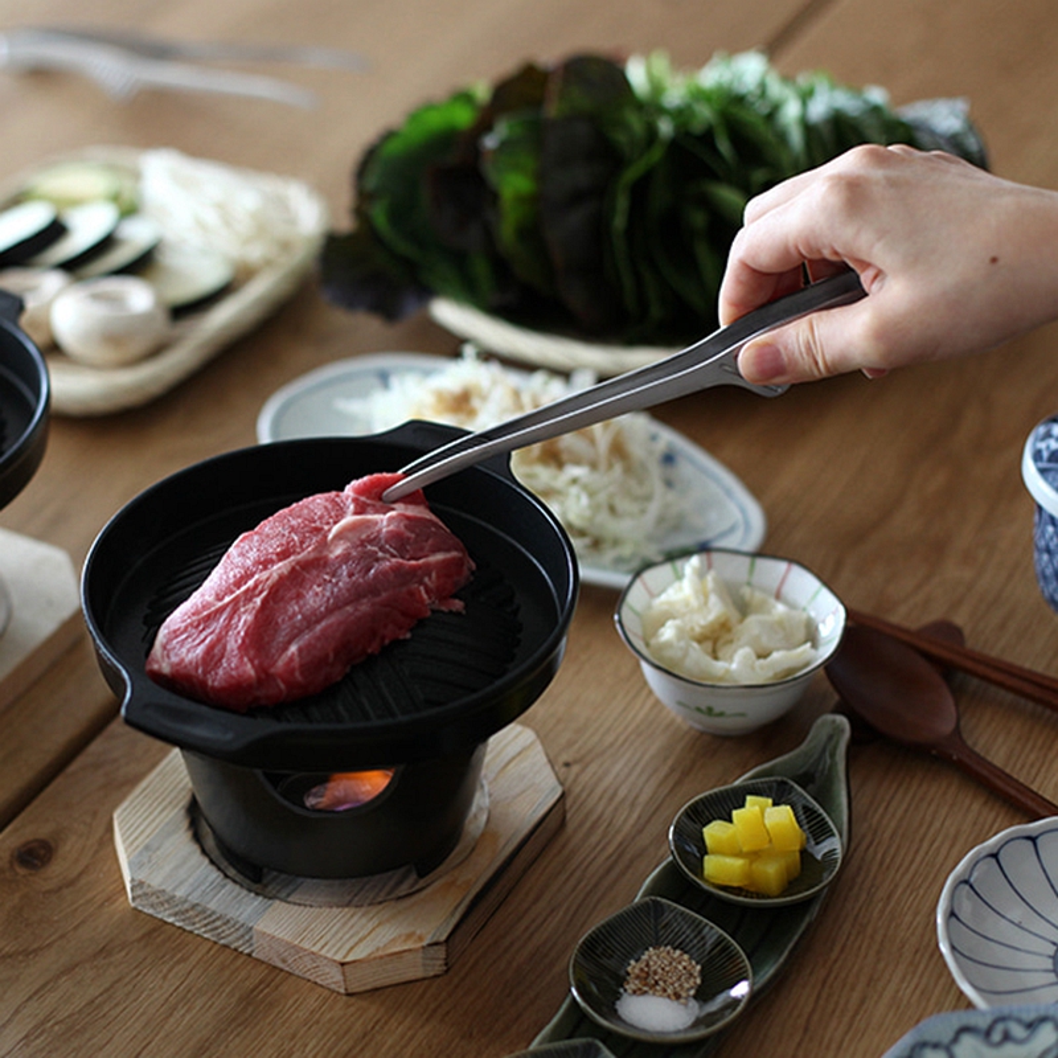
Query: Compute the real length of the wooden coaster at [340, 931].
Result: It measures roughly 142 millimetres.
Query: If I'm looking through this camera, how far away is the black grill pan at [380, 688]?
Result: I'd estimate 628 millimetres.
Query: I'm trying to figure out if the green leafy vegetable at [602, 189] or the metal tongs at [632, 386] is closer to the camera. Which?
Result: Looks like the metal tongs.
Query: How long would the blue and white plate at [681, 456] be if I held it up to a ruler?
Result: Best guess, 224 millimetres.
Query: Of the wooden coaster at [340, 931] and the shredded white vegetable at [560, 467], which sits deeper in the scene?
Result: Farther: the shredded white vegetable
